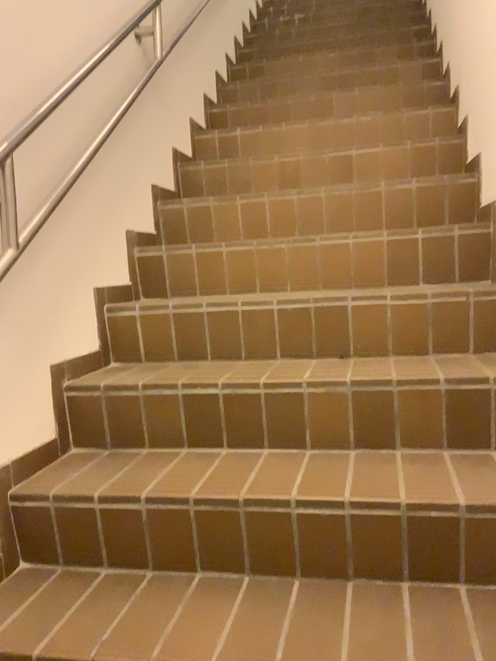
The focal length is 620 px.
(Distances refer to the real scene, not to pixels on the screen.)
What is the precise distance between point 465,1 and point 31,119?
62.5 inches

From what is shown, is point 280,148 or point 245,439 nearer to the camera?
point 245,439

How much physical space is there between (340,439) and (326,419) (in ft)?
0.19

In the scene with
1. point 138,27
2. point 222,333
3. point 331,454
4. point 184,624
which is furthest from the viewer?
point 138,27

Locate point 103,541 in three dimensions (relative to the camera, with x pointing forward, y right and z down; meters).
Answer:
(1.34, -0.31, 0.45)

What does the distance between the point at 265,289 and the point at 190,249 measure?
0.33 meters

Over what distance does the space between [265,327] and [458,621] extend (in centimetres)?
92

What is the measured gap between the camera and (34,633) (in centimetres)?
116

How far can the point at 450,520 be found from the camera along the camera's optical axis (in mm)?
1176

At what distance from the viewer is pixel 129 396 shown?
1.59 metres

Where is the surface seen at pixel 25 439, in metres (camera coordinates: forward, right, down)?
(1.46, -0.52, 0.26)

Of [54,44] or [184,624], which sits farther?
[54,44]

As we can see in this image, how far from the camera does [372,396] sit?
1477mm

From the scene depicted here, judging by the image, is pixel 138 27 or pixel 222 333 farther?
pixel 138 27

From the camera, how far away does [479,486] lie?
127 cm

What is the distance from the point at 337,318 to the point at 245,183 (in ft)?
3.23

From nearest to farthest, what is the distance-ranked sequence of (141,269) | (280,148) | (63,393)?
(63,393) → (141,269) → (280,148)

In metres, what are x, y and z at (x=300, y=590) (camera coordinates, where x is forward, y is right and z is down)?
(1.22, 0.10, 0.51)

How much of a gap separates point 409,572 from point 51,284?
1.10m

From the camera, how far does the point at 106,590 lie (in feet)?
4.22

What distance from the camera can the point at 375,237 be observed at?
206 centimetres

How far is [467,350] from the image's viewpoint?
166cm

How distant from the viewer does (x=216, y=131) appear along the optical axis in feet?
9.66
